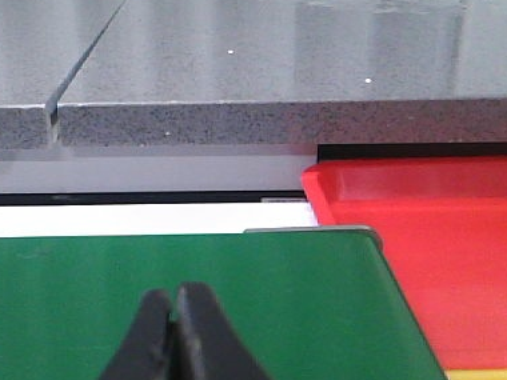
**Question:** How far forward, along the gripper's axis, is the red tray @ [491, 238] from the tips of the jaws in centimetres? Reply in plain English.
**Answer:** Roughly 32.9 centimetres.

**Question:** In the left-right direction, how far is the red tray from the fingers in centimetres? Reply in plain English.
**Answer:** 23.4 centimetres right, approximately.

